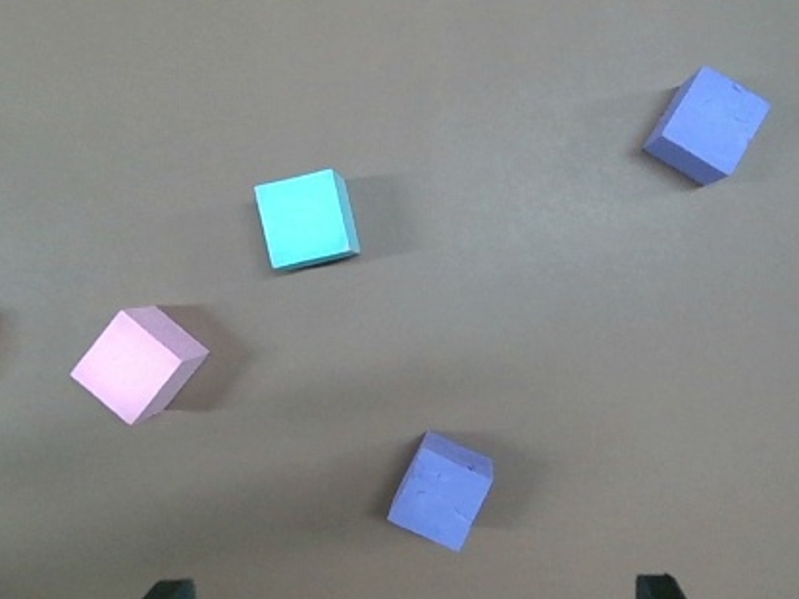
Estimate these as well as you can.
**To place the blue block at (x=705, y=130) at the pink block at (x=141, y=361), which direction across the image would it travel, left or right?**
left

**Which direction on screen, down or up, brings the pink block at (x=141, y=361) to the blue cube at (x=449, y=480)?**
down

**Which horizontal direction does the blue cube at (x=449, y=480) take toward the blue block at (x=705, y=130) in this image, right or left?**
right

